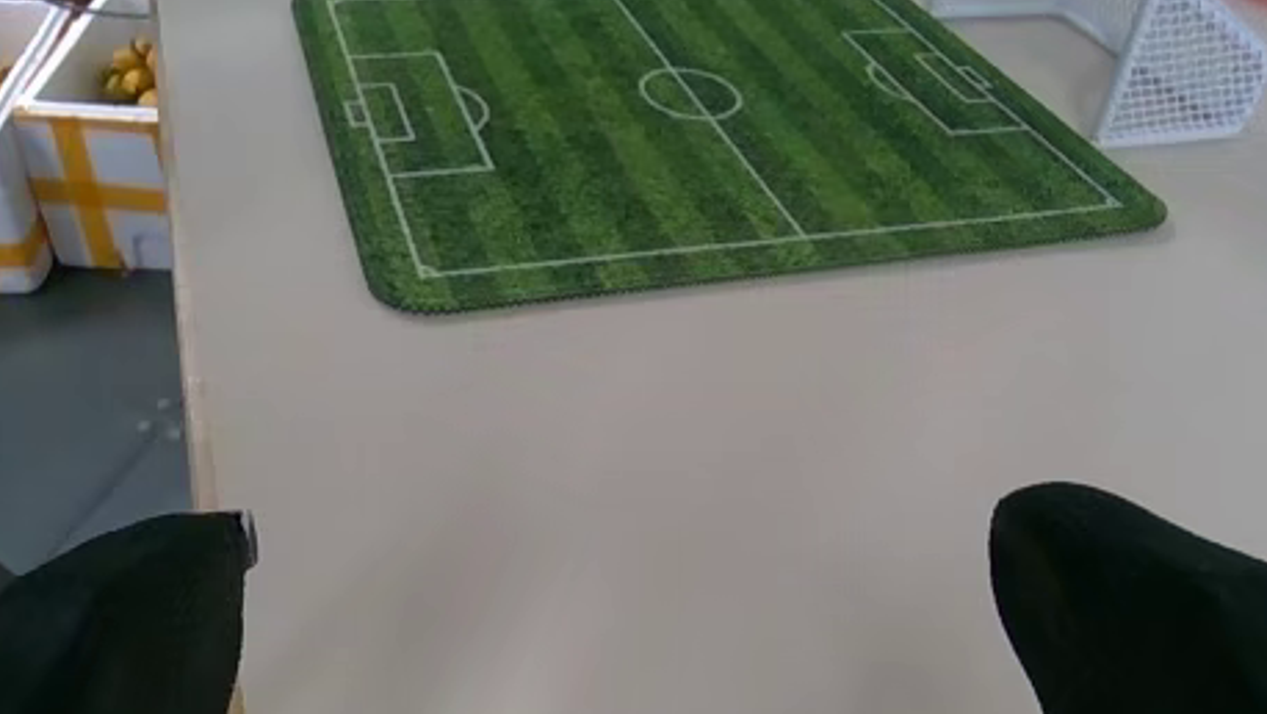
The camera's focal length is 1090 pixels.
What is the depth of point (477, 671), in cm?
18.1
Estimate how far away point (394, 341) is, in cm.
25.1
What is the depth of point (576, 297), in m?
0.27
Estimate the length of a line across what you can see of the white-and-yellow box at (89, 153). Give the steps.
True span ≈ 35.2 cm
Edge pixels: (77, 20), (101, 266)
Span in pixels = √((101 - 77)² + (266 - 20)²) = 247 px
